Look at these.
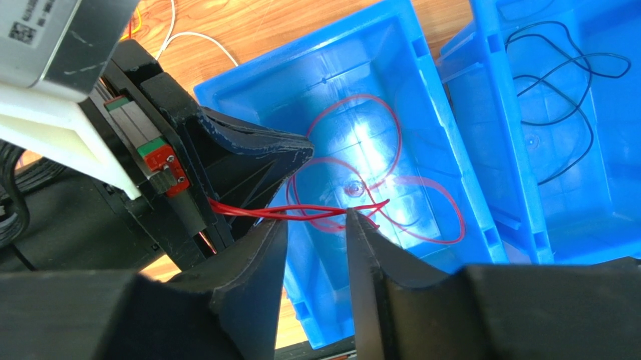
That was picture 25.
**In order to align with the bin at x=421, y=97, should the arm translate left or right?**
Right.

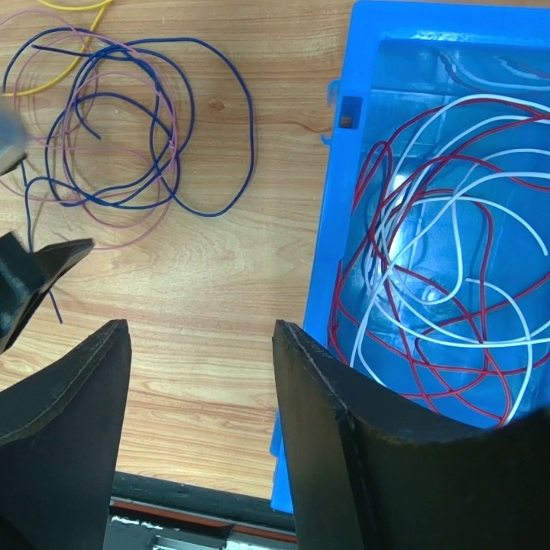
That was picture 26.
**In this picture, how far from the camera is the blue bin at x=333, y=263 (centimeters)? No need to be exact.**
19 centimeters.

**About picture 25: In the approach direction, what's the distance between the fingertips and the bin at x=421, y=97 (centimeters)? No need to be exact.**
Around 10 centimeters forward.

